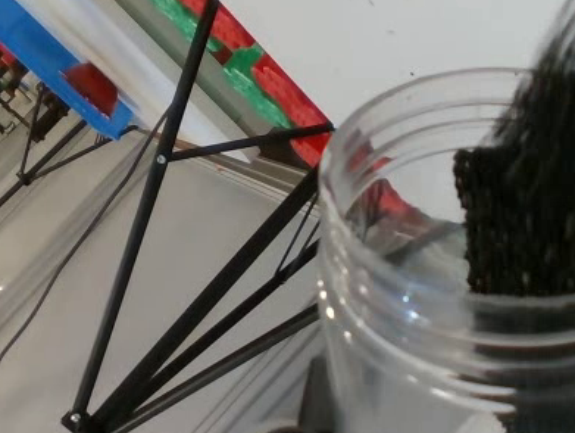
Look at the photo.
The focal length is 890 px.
[request] Give the depth of the spot at pixel (x=197, y=287) relative to the camera.
(A) 176 cm (B) 88 cm
[reply] (A)
[request] Which is closer to where the photo was taken from, the spot at pixel (x=109, y=280) or the spot at pixel (x=86, y=205)?
(A) the spot at pixel (x=109, y=280) (B) the spot at pixel (x=86, y=205)
[reply] (A)
[request] Tell me the distance from the camera to the spot at pixel (x=106, y=12).
(A) 60 cm (B) 125 cm (C) 260 cm (D) 540 cm
[reply] (B)
[request] depth from camera for the spot at pixel (x=325, y=33)
(A) 64 cm (B) 181 cm (C) 107 cm (D) 38 cm
[reply] (A)
[request] So how far is the spot at pixel (x=86, y=205) from the spot at pixel (x=271, y=94)?
(A) 187 cm (B) 85 cm (C) 408 cm (D) 39 cm
[reply] (A)
[request] How far is the spot at pixel (x=197, y=287) away from the spot at pixel (x=109, y=280)?
(A) 54 cm (B) 79 cm
[reply] (A)
[request] From the camera, how far is the spot at pixel (x=136, y=53)?
(A) 533 cm (B) 209 cm (C) 334 cm (D) 131 cm
[reply] (D)
[request] Give me the depth of the spot at pixel (x=271, y=94).
(A) 187 cm (B) 113 cm (C) 69 cm (D) 308 cm
[reply] (B)
